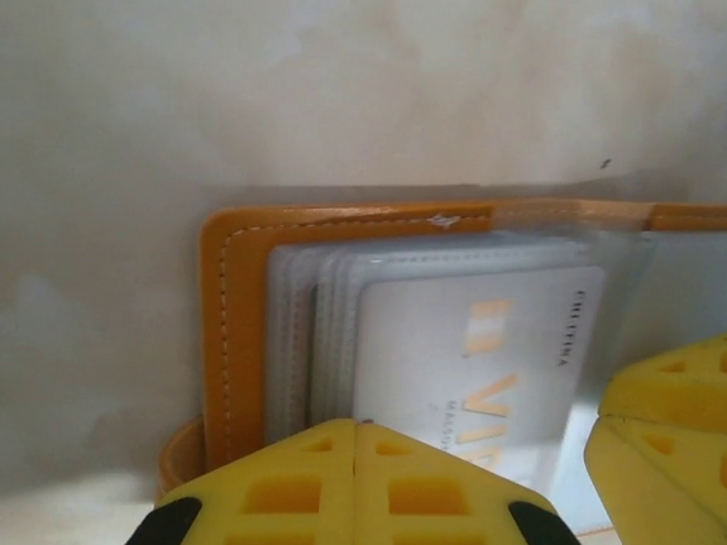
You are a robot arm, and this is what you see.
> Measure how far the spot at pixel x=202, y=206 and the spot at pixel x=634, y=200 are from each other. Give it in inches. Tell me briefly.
It's about 4.1 inches.
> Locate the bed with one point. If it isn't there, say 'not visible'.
not visible
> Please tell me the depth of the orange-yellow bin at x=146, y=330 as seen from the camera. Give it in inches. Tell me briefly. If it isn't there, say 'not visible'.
not visible
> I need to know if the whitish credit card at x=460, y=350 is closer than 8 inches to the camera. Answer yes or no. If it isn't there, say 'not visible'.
yes
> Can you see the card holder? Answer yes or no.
yes
